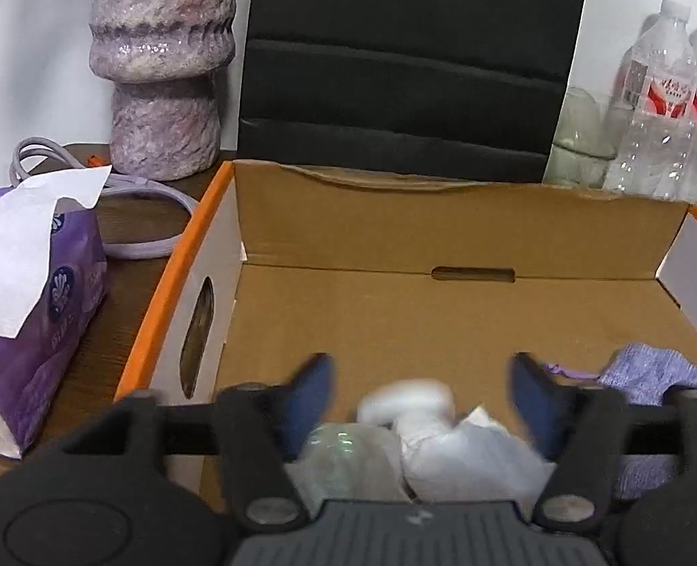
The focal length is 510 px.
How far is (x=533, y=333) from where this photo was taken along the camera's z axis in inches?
11.50

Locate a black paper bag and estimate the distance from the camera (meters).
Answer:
[425, 9], 0.335 meters

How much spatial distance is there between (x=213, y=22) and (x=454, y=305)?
0.293 meters

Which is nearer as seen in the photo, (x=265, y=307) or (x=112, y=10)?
(x=265, y=307)

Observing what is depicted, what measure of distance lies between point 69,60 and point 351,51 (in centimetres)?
35.1

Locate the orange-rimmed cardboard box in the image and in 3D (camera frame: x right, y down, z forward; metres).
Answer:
(560, 232), at (0.143, -0.033, 0.319)

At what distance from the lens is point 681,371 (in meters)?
0.236

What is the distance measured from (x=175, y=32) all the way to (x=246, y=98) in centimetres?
8.2

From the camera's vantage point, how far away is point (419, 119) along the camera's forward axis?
0.381m

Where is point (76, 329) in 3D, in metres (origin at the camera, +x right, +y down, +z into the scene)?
(-0.147, 0.027, 0.243)

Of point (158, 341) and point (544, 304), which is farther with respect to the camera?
point (544, 304)

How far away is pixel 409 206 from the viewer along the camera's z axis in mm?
307

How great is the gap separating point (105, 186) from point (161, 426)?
15.01 inches

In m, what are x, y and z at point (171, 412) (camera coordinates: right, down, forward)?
(-0.036, 0.026, 0.096)

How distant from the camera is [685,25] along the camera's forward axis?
14.74 inches

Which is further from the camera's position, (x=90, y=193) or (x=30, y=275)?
(x=90, y=193)

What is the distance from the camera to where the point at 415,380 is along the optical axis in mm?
258

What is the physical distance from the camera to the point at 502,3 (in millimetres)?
323

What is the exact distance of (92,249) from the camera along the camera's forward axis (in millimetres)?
255
